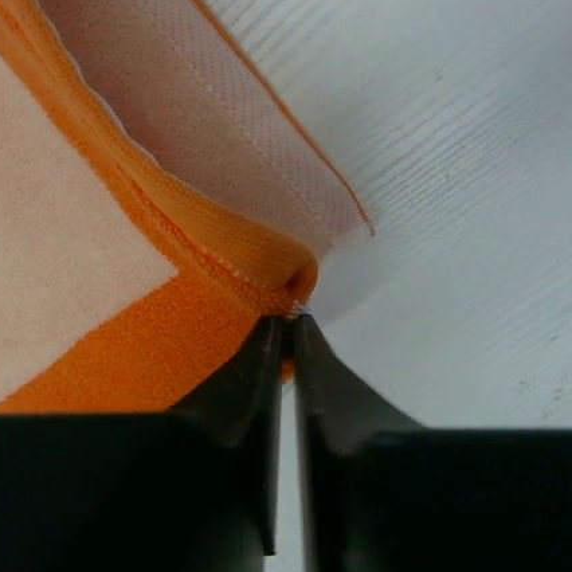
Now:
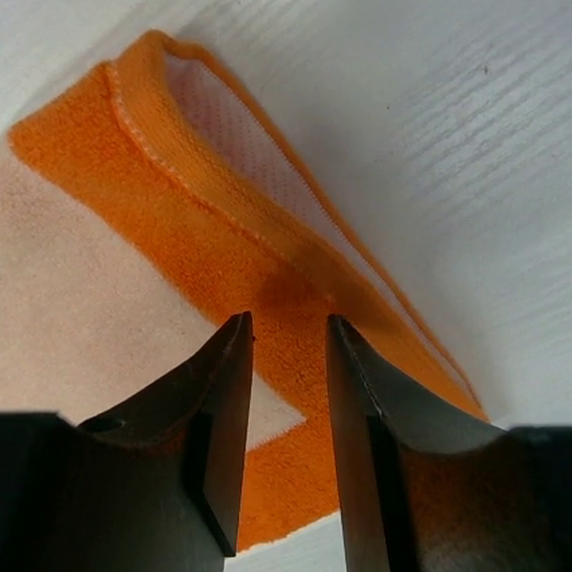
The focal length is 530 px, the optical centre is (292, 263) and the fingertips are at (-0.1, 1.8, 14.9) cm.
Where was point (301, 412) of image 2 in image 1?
[171, 262]
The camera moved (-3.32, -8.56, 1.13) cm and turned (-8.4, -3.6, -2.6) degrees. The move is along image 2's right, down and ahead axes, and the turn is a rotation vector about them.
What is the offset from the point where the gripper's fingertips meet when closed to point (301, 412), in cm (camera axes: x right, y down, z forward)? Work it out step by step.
Same point in image 1: (171, 262)
Lens distortion: small
With the camera's turn undone = (171, 262) rotated by (8.4, 3.6, 2.6) degrees = (206, 179)
Disparity in y = 179 - 412 = -233 px
Pixels from centre = 179 - 263 = -84 px
Depth = (focal length · move down - pixels from centre · move ahead) / disparity = (530 · (-8.56) - (-84) · 1.13) / (-233) = (-4536.8 - (-94.92)) / (-233) = -4441.88 / (-233) = 19.1 cm
Right of the camera = (x - centre x) · depth / focal length = (301 - 292) · 19.1 / 530 = 0.3 cm
Down from the camera = (y - centre y) · depth / focal length = (412 - 263) · 19.1 / 530 = 5.4 cm
Offset = (right, down, depth) - fingertips = (0.3, 5.4, 19.1) - (-0.1, 1.8, 14.9) = (0.4, 3.6, 4.2) cm
If I closed now, would that point be between the fingertips? no
